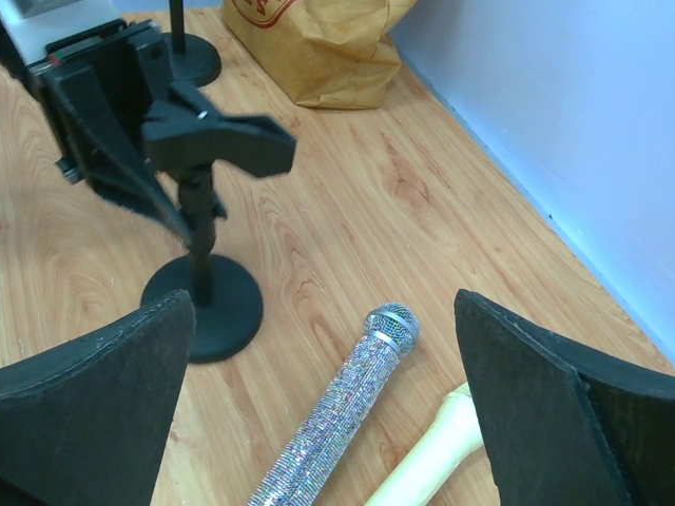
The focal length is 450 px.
Say whether the surface at column 171, row 345 sits closer to the lens than the surface at column 297, row 135 does. Answer yes or no. -> Yes
Distance between the surface at column 158, row 377 and the surface at column 387, row 190 please
Round it. -> I get 47 cm.
What's the camera depth reading for the surface at column 363, row 464? Round it. -> It's about 37 cm away.
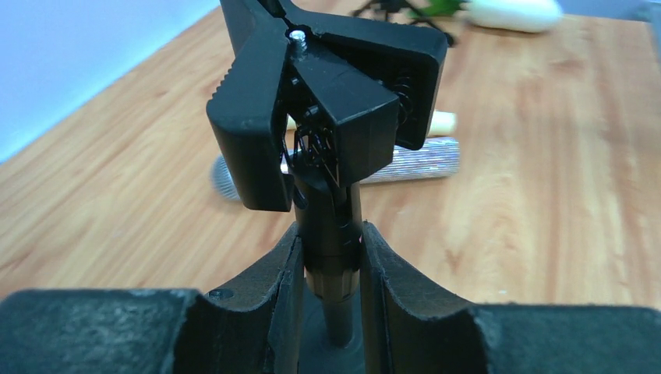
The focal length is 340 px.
Say whether the surface at column 496, row 248 sits closer to the lens than the surface at column 17, row 221 does. Answer yes or no. -> Yes
Distance between the surface at column 496, row 248 and the surface at column 111, row 82 please
Round it. -> I get 55 cm.
What's the camera depth reading for the surface at column 426, row 294? Round it. -> It's about 7 cm away.
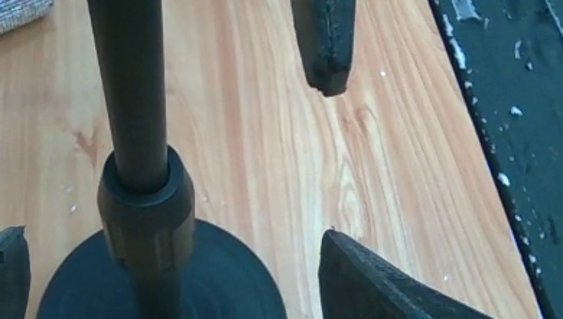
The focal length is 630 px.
Say whether the surface at column 389, row 19 sits closer to the lens than the surface at column 70, row 306 does. Answer yes or no. -> No
Distance between the surface at column 344, row 254 and the surface at column 269, row 267 please
Round it. -> I get 16 cm.
What's the camera depth reading for the surface at column 269, row 267? Round it. -> It's about 29 cm away.
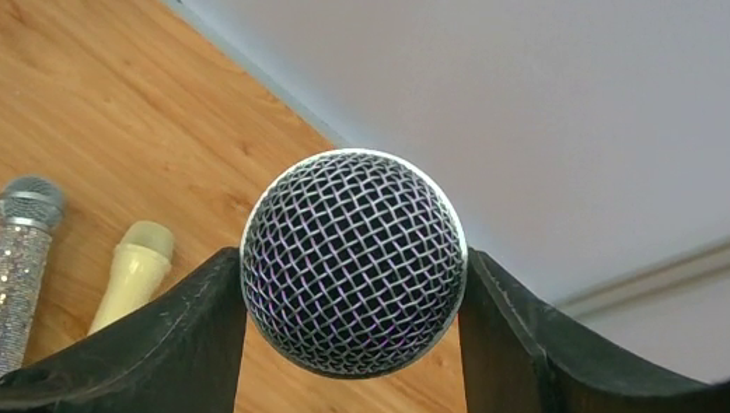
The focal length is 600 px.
Say whether the surface at column 356, row 321 sits closer to the lens than the surface at column 250, row 94 does. Answer yes or no. -> Yes
Distance between the surface at column 400, row 381 and the surface at column 356, row 321 please
Round it. -> I get 54 cm.
What's the camera depth reading for the surface at column 233, row 291? Round it. -> It's about 12 cm away.
